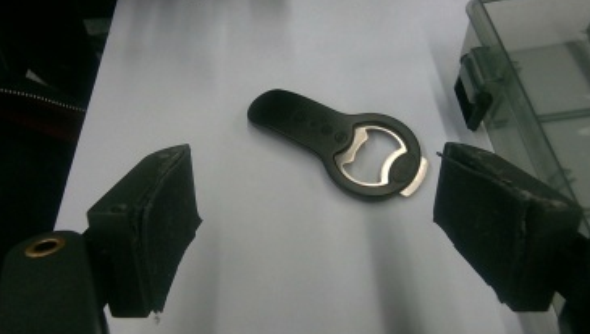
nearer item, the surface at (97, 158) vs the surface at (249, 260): surface at (249, 260)
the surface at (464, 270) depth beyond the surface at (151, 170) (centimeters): 5.9
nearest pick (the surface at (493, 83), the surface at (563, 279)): surface at (563, 279)
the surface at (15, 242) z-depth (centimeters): 22.3
